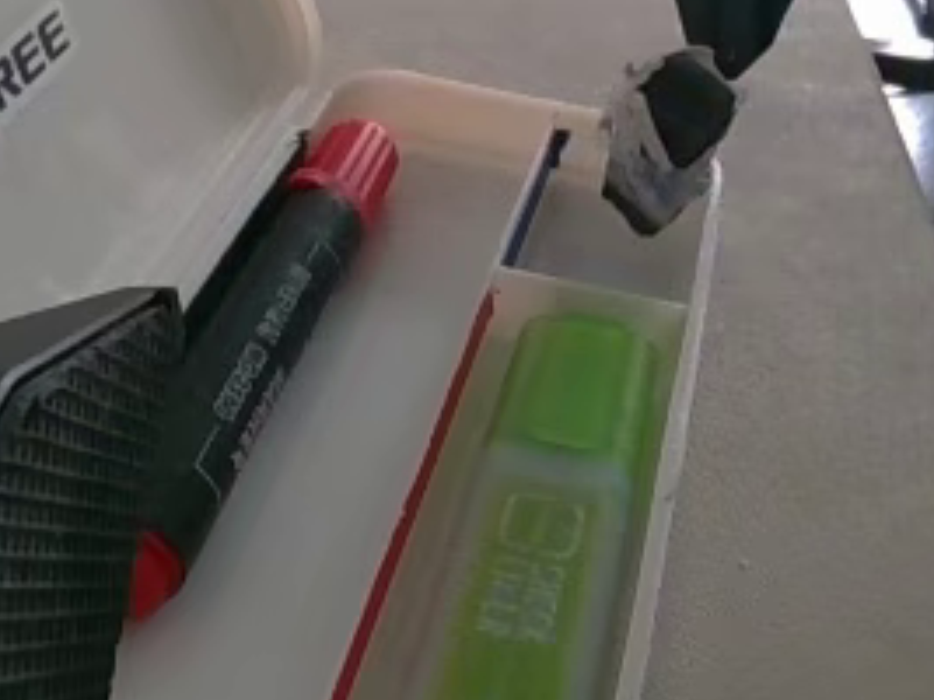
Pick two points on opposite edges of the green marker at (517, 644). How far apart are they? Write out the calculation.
Actual span ~ 2.2 cm
Edges: (446, 624), (601, 668)
Apparent span = sqrt((601 - 446)**2 + (668 - 624)**2) = 161 px
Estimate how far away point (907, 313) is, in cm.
28.2
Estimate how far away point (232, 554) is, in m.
0.21
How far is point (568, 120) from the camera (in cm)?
29.0
